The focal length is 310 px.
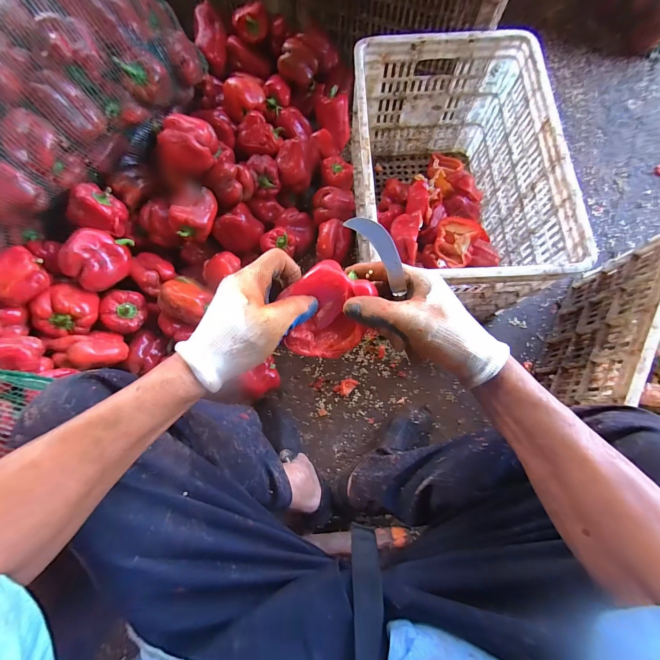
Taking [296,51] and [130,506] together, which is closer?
[130,506]

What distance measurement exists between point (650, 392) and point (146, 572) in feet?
2.481

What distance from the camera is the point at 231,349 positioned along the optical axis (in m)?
0.253

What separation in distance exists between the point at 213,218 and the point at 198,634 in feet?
2.133

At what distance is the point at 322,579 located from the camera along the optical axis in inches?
12.44

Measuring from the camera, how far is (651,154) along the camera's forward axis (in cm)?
77.5

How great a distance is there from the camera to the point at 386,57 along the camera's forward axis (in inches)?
24.50

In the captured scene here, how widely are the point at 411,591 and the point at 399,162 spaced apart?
90.0 cm

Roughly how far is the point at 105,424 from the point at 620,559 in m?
0.405

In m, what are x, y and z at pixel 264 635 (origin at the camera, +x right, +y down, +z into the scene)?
(-0.064, 0.299, 0.301)

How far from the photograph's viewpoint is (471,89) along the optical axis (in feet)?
2.214

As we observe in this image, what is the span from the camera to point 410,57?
0.616 m

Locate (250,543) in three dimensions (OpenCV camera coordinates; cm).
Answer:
(-8.9, 24.1, 34.6)

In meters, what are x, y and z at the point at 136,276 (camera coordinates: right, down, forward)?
(-0.402, -0.112, 0.637)

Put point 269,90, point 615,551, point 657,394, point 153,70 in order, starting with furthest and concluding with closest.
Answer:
1. point 269,90
2. point 153,70
3. point 657,394
4. point 615,551

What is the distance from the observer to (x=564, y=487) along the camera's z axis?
0.268 metres

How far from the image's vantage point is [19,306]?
55.0 cm

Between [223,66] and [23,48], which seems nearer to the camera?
[23,48]

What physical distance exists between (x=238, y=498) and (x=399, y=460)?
286 millimetres

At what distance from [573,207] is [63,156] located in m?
0.916

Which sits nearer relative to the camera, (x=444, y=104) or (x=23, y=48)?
(x=23, y=48)

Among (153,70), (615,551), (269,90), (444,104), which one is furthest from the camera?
(269,90)

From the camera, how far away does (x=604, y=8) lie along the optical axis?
0.831 meters
